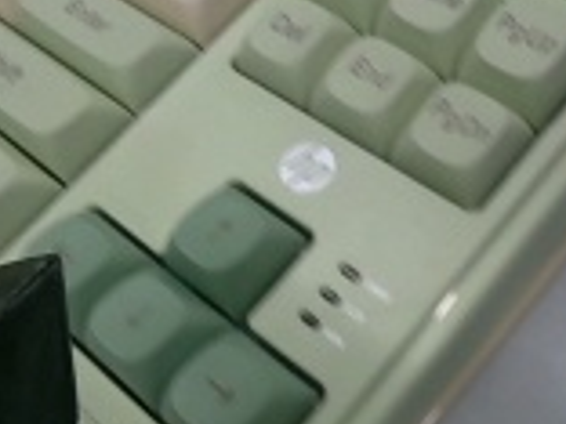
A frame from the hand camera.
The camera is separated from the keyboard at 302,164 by 138 millimeters.
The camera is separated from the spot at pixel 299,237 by 132 millimeters.
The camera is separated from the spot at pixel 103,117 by 151 millimeters.
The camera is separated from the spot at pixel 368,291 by 124 millimeters.
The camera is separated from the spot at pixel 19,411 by 80 millimeters.
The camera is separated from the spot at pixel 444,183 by 128 millimeters.
